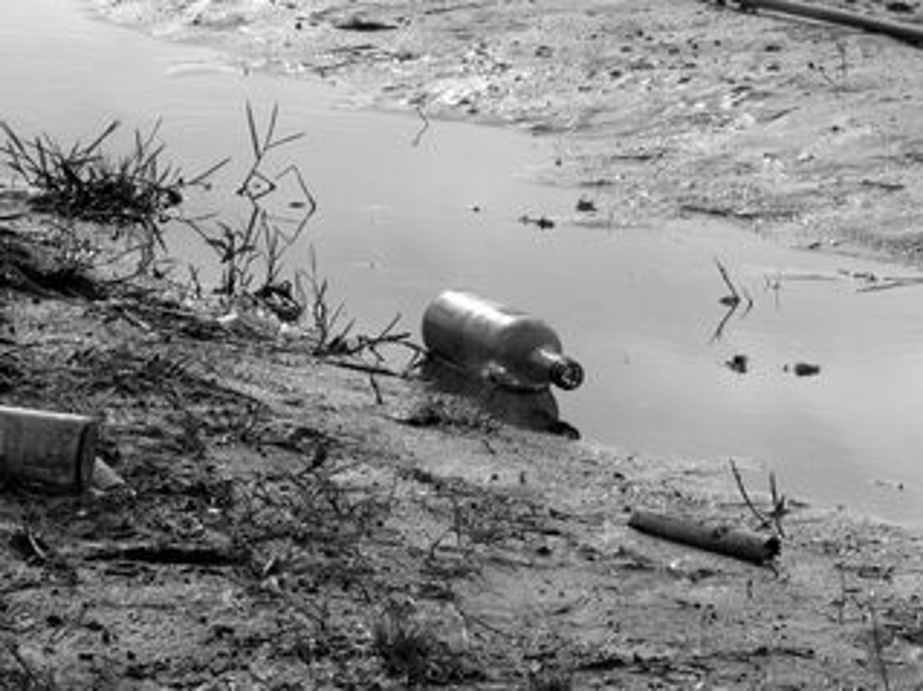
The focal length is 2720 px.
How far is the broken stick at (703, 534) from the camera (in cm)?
505.5
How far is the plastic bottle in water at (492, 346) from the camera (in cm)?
607.8
